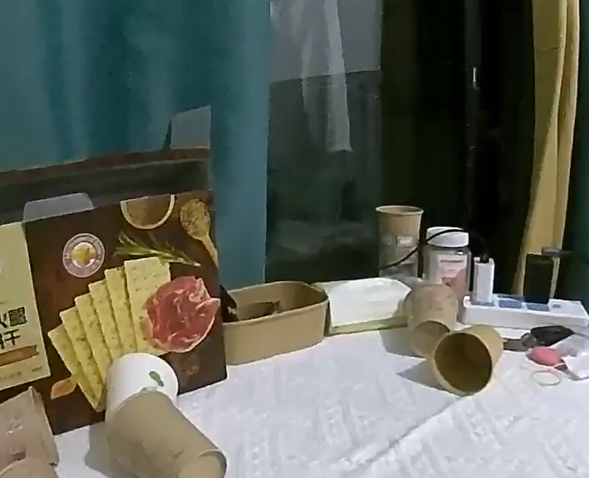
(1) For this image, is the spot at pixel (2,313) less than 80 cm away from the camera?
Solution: Yes
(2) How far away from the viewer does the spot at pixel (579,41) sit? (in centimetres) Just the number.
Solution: 101.5
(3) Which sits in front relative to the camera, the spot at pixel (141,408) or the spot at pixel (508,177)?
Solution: spot at pixel (141,408)
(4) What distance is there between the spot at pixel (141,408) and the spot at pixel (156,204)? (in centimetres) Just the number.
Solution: 20.0
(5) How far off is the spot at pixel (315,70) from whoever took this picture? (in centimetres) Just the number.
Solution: 151.2
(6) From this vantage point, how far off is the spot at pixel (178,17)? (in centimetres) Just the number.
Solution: 55.3
